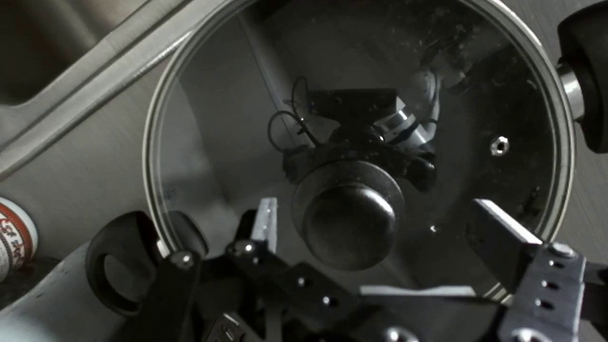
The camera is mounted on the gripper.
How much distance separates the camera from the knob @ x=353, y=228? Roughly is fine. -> That's 165 mm.
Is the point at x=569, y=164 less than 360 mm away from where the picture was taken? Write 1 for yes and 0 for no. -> 1
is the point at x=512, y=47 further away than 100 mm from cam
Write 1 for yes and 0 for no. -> 1
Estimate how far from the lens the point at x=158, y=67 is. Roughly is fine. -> It's about 311 mm away.
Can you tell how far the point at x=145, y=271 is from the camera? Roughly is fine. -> Approximately 277 mm.
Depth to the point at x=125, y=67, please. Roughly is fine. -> I'd say 312 mm.
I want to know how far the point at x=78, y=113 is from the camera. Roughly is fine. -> The point at x=78, y=113 sits about 331 mm away.
